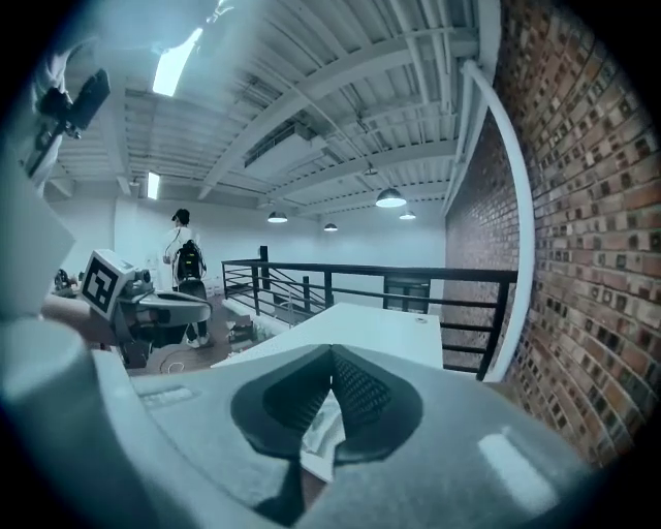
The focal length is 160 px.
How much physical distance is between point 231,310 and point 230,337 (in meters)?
1.295

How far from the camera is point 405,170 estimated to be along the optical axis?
3184 mm

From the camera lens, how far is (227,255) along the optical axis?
13.285 ft

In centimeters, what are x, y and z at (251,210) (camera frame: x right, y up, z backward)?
(-263.1, 181.2, -460.2)

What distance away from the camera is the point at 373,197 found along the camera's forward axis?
4.534m

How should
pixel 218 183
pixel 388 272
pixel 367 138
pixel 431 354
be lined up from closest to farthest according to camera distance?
pixel 431 354
pixel 388 272
pixel 367 138
pixel 218 183

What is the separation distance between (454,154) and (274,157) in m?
2.940

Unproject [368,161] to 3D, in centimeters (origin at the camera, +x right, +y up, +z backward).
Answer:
(59.5, 172.7, -227.6)

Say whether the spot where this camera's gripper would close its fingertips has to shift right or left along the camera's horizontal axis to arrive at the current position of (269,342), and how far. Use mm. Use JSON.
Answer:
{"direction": "left", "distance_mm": 238}

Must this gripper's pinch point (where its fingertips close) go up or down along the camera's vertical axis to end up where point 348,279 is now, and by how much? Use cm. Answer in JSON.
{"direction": "down", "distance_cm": 51.8}

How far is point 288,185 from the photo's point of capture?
12.530 feet

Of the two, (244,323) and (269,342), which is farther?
(244,323)

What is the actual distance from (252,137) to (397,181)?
11.821 ft

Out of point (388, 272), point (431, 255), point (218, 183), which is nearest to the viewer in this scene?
point (388, 272)

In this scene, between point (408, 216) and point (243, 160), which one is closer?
point (243, 160)

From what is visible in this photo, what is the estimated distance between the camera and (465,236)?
7.628 feet

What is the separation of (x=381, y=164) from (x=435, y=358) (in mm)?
3083

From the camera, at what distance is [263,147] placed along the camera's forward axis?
201.4cm

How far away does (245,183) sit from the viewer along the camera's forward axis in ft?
11.642

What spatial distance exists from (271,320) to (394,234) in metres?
5.115

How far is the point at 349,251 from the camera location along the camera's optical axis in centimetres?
662.4

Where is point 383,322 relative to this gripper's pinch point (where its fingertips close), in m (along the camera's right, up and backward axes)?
(0.256, -0.224, -0.607)

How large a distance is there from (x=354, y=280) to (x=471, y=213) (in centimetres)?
485.0

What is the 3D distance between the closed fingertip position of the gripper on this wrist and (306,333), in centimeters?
58.4

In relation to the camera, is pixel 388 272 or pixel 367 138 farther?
pixel 367 138

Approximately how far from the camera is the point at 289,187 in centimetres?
380.6

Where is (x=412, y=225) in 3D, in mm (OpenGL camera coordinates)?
(2904, 1451, -5198)
